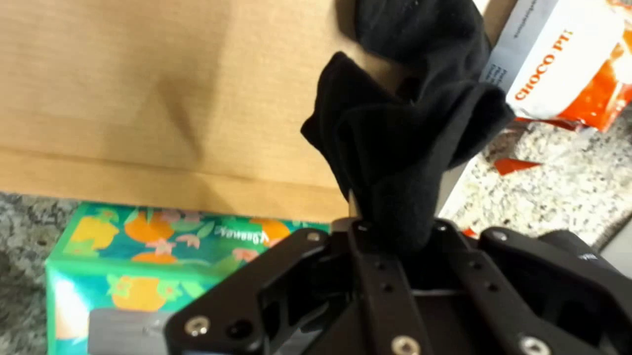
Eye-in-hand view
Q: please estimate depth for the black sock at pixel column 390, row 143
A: 13.1 centimetres
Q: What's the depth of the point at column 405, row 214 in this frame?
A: 12.1 centimetres
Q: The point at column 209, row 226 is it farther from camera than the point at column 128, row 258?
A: yes
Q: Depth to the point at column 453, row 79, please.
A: 24.7 centimetres
